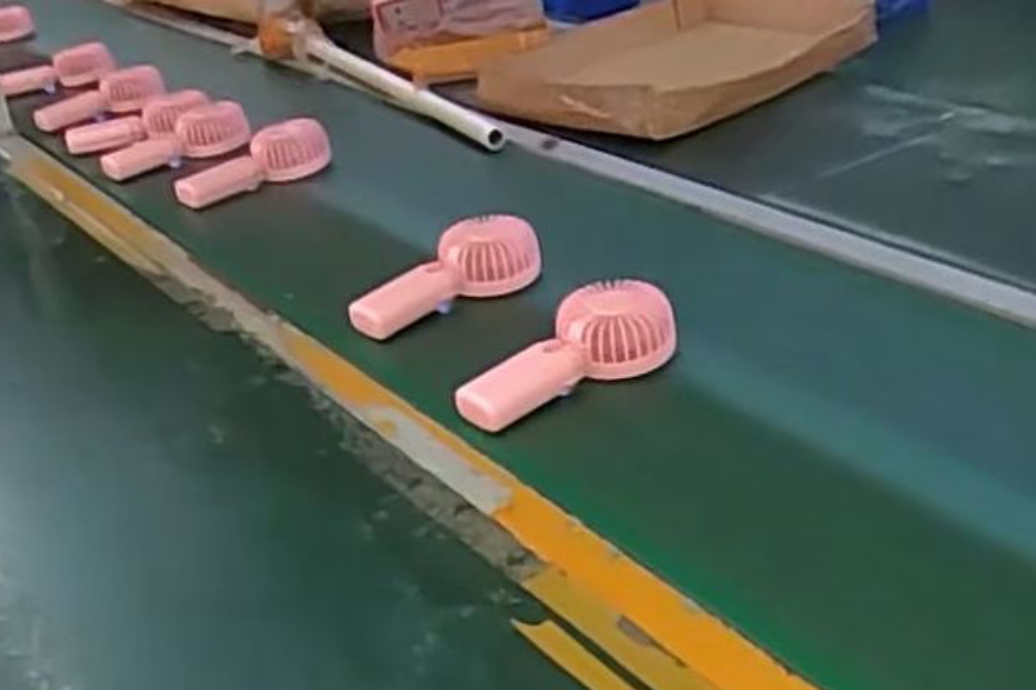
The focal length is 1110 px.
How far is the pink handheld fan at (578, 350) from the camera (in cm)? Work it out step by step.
Opposite edges: (454, 394), (673, 308)
Actual span ≈ 17.4 cm
Apparent span = √((673 - 454)² + (394 - 308)²) = 235 px
Distance from the camera = focal length × actual span / apparent span = 1110 × 17.4 / 235 = 82.2 cm
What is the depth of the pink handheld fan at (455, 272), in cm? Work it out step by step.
Opposite edges: (347, 310), (539, 240)
Actual span ≈ 17.6 cm
Apparent span = √((539 - 347)² + (310 - 240)²) = 204 px
Distance from the camera = focal length × actual span / apparent span = 1110 × 17.6 / 204 = 95.8 cm
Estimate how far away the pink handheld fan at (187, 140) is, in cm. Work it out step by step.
Opposite edges: (101, 167), (247, 118)
Actual span ≈ 18.5 cm
Apparent span = √((247 - 101)² + (167 - 118)²) = 154 px
Distance from the camera = focal length × actual span / apparent span = 1110 × 18.5 / 154 = 133.3 cm
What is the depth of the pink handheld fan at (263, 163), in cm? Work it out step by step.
Opposite edges: (174, 186), (329, 139)
Actual span ≈ 18.4 cm
Apparent span = √((329 - 174)² + (186 - 139)²) = 162 px
Distance from the camera = focal length × actual span / apparent span = 1110 × 18.4 / 162 = 126.1 cm
